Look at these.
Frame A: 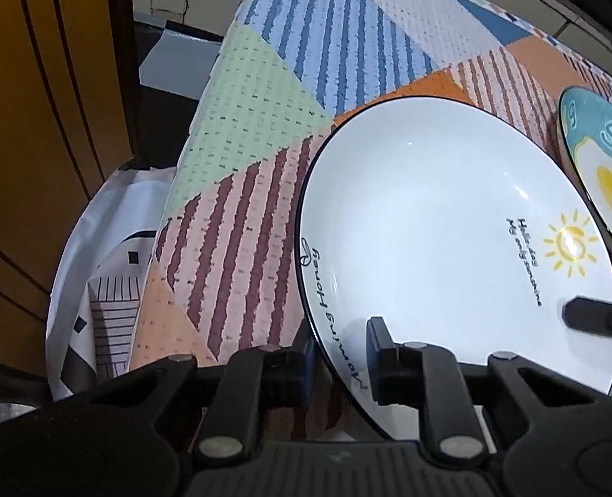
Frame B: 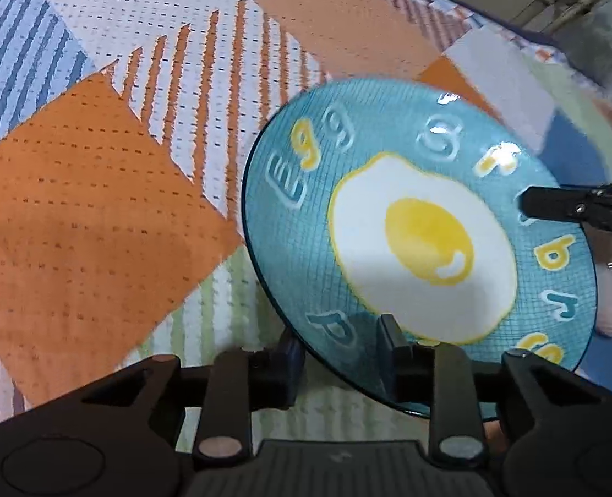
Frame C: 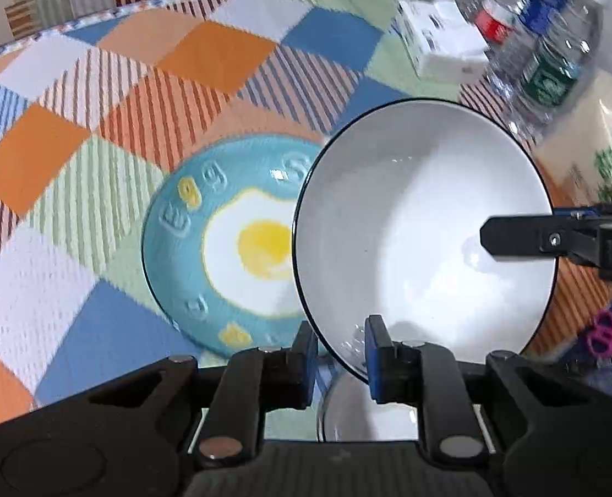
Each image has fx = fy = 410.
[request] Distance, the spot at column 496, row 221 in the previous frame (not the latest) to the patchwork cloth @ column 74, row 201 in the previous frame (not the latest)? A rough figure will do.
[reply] roughly 215 mm
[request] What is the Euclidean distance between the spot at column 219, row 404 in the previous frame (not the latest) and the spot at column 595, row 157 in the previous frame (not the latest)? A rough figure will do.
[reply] Best guess: 463 mm.
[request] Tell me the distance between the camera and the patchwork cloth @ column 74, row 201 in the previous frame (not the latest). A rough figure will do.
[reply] It's 167 mm away.
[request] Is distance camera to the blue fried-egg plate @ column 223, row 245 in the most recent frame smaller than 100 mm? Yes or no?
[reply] No.
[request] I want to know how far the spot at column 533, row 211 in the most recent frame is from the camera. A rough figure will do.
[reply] Estimated at 162 mm.
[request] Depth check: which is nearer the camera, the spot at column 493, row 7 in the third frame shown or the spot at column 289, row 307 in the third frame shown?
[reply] The spot at column 289, row 307 in the third frame shown is closest.
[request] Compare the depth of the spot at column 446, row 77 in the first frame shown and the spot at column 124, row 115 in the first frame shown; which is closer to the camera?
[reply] It looks like the spot at column 446, row 77 in the first frame shown is nearer.
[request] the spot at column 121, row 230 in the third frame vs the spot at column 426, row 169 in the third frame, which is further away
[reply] The spot at column 121, row 230 in the third frame is farther.
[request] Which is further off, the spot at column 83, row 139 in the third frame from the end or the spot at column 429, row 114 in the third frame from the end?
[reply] The spot at column 83, row 139 in the third frame from the end is further.
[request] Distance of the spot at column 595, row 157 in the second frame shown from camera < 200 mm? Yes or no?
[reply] No.
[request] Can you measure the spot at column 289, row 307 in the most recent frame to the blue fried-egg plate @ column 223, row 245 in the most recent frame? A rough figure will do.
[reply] That's roughly 74 mm.
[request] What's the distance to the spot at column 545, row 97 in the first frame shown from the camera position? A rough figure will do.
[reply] Depth: 322 mm.
